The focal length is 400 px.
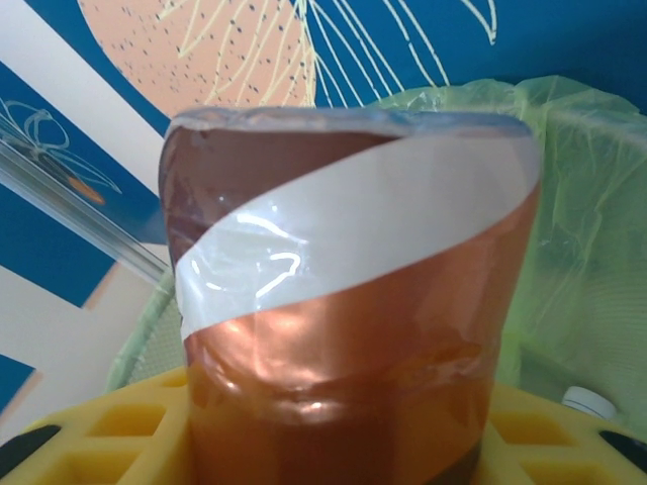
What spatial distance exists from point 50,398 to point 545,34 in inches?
31.14

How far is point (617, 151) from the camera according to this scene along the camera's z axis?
0.147 m

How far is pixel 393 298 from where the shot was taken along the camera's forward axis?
52 mm

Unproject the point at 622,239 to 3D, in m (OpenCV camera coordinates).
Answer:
(0.131, -0.001, 0.172)

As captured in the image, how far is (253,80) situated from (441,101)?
0.116 m

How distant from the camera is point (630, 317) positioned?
18.7 centimetres

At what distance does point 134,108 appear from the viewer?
32.7 centimetres

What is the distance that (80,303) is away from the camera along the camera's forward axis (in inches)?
26.33

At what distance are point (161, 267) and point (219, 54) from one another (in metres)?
0.587

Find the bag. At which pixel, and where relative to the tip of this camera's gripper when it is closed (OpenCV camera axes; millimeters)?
(591,253), offset (128, -29, 94)

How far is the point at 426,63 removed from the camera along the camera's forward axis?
182mm

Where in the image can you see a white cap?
[589,402]

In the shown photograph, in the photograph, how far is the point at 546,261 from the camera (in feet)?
0.684

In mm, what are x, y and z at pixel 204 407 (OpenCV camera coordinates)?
(-18, 25, 61)

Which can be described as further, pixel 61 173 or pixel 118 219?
pixel 118 219

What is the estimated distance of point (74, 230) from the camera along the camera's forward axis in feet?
2.158

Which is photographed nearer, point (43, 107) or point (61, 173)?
point (43, 107)

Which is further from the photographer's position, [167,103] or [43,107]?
[43,107]

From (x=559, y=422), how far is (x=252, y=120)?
0.069m
